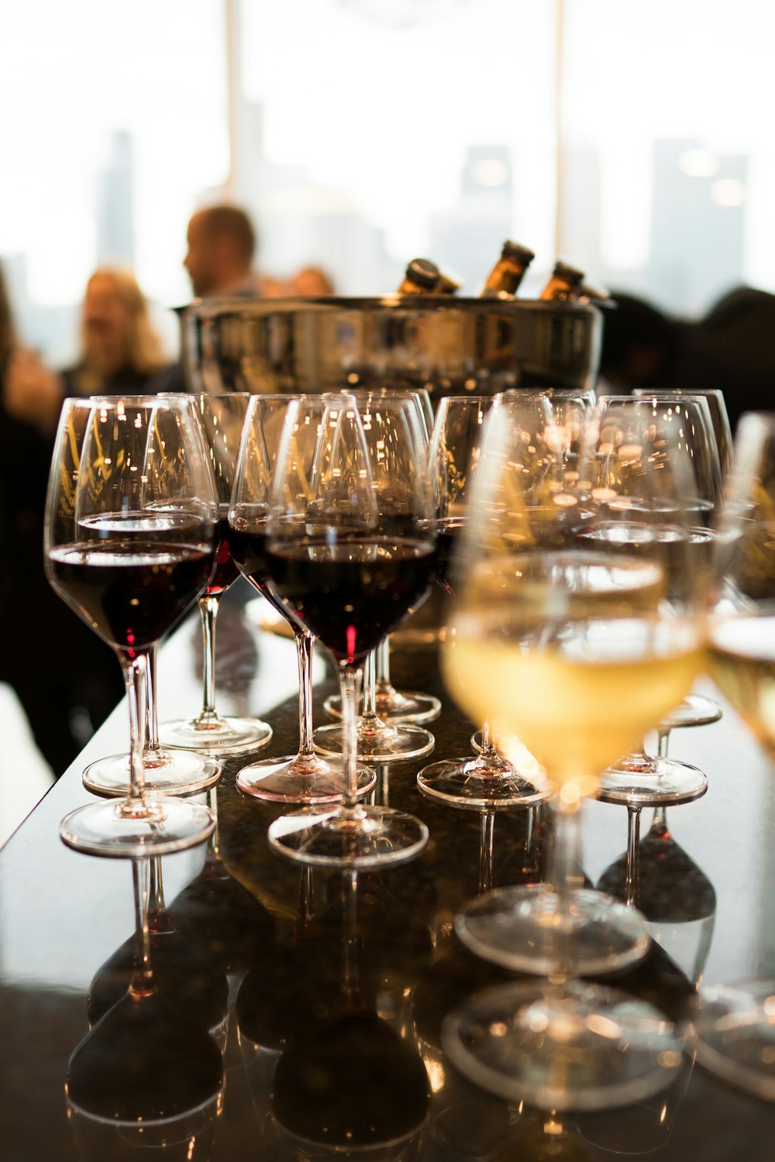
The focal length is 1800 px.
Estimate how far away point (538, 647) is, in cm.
59.4
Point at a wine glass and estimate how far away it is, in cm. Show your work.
Location: (570, 715)
Edges: (559, 1104), (594, 413)
Size in the image = √((594 − 559)² + (1104 − 413)²) = 692 px
Real size ≈ 23.1 cm
Depth = focal length × real size ÷ size in the image = 1800 × 23.1 ÷ 692 = 60.1 cm
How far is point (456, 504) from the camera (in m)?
0.819
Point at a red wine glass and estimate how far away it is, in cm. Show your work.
Location: (349, 589)
Edges: (349, 864), (353, 397)
Size in the image = √((353 − 349)² + (864 − 397)²) = 467 px
Real size ≈ 19.4 cm
Depth = focal length × real size ÷ size in the image = 1800 × 19.4 ÷ 467 = 74.8 cm
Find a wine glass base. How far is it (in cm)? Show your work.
Location: (563, 1046)
Edges: (442, 1034), (681, 1055)
Size in the image = √((681 − 442)² + (1055 − 1034)²) = 240 px
Real size ≈ 7.9 cm
Depth = focal length × real size ÷ size in the image = 1800 × 7.9 ÷ 240 = 59.2 cm
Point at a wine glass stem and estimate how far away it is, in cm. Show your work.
Location: (565, 875)
Edges: (560, 982), (565, 801)
Size in the image = √((565 − 560)² + (982 − 801)²) = 181 px
Real size ≈ 6.2 cm
Depth = focal length × real size ÷ size in the image = 1800 × 6.2 ÷ 181 = 61.7 cm
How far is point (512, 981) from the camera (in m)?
0.632
